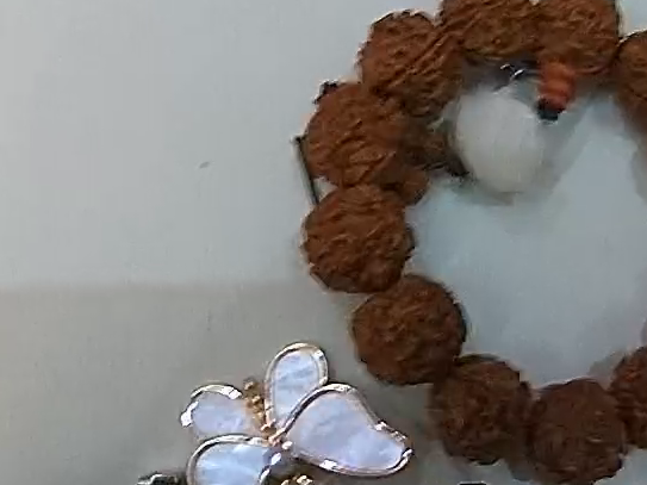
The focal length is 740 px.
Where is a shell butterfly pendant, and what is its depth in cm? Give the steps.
Pixel: (290, 422)
Endpoints: (186, 477), (363, 400)
Size in the image = sqrt((363 - 186)^2 + (477 - 400)^2) = 193 px
Actual size: about 3.5 cm
Depth = focal length * actual size / size in the image = 740 * 3.5 / 193 = 13.4 cm
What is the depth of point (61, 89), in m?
0.147
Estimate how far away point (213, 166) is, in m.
0.141
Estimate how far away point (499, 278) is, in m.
0.132
